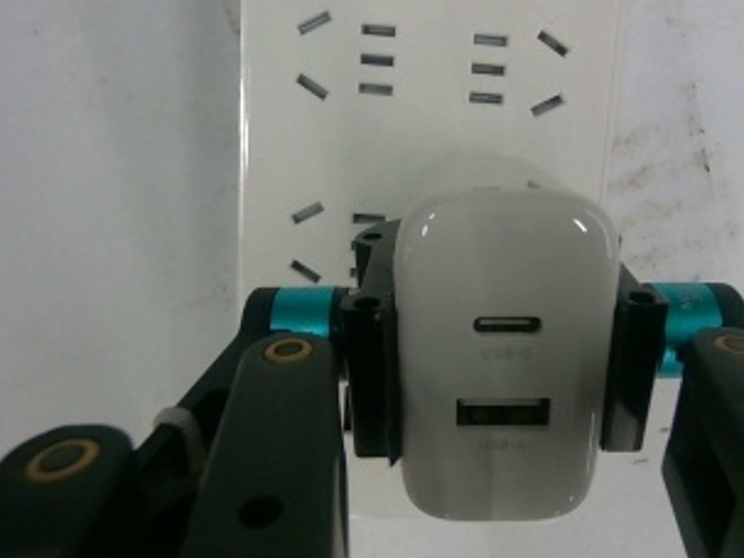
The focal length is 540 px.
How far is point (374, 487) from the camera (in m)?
0.131
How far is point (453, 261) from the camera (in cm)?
7.9
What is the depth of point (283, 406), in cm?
6.3
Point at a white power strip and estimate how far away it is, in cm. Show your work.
Location: (394, 84)
Endpoints: (244, 148), (607, 148)
Span in the image = 607 − 244 = 363 px
Real span ≈ 8.4 cm
Distance from the camera = focal length × real span / span in the image = 540 × 8.4 / 363 = 12.5 cm
